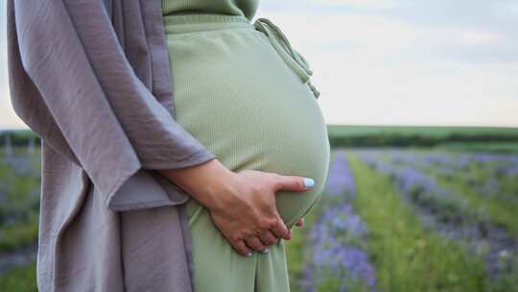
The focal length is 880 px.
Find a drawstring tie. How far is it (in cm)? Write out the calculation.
Position in the image: (287, 51)
Opposite edges: (260, 18), (319, 94)
Apparent size = √((319 − 260)² + (94 − 18)²) = 96 px
Real size ≈ 16.5 cm
Depth = focal length × real size ÷ apparent size = 880 × 16.5 ÷ 96 = 151.2 cm
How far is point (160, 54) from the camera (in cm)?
133.1
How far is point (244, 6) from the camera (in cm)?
146.5
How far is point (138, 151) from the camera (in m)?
1.247
